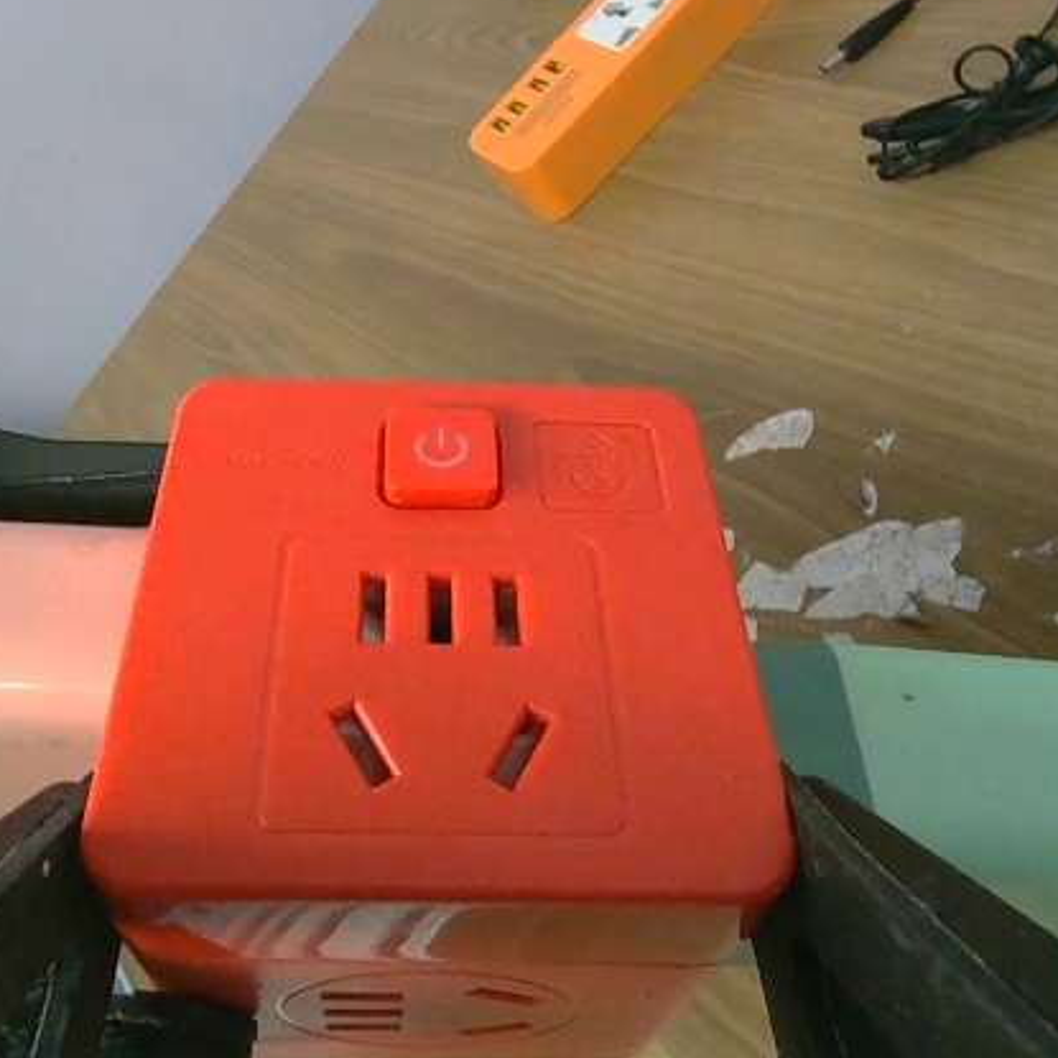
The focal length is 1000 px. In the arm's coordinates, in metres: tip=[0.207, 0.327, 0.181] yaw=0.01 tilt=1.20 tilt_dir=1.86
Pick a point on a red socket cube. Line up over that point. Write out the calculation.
Red socket cube: pixel (437, 641)
Spot straight below the gripper: (440, 836)
Gap right in the image ≈ 0.007 m
Gap up in the image ≈ 0.014 m
Image right, in the arm's axes = (cos(yaw), sin(yaw)) = (cos(0.01), sin(0.01)) = (1.000, 0.010)
Image up, in the arm's axes = (-sin(yaw), cos(yaw)) = (-0.010, 1.000)
Move = gap right × image right + gap up × image up = 0.007 × (1.000, 0.010) + 0.014 × (-0.010, 1.000) = (0.007, 0.014) m
Goal = tip + move = (0.207, 0.327) + (0.007, 0.014) = (0.214, 0.341) m
Distance to move = √(0.007² + 0.014²) = 0.016 m
Lined up already (within 0.02 m)? 0.016 < 0.02, so yes
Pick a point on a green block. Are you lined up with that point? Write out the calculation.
Green block: pixel (967, 783)
Spot straight below the gripper: (440, 836)
Gap right in the image ≈ 0.043 m
Gap up in the image ≈ 0.005 m
Image right, in the arm's axes = (cos(yaw), sin(yaw)) = (cos(0.01), sin(0.01)) = (1.000, 0.010)
Image up, in the arm's axes = (-sin(yaw), cos(yaw)) = (-0.010, 1.000)
Move = gap right × image right + gap up × image up = 0.043 × (1.000, 0.010) + 0.005 × (-0.010, 1.000) = (0.043, 0.005) m
Goal = tip + move = (0.207, 0.327) + (0.043, 0.005) = (0.250, 0.332) m
Distance to move = √(0.043² + 0.005²) = 0.043 m
Lined up (within 0.02 m)? 0.043 ≥ 0.02, so no
